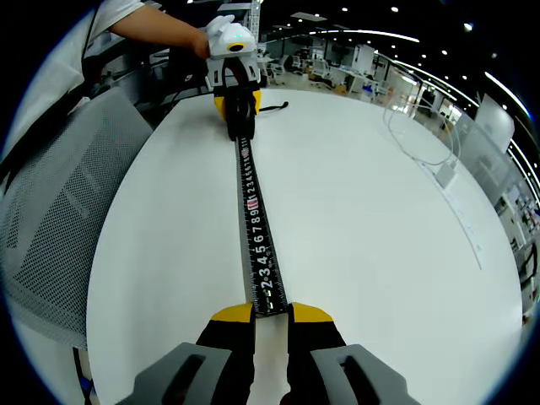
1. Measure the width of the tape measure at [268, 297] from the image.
2.7 cm
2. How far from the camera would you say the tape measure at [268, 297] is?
11.4 cm
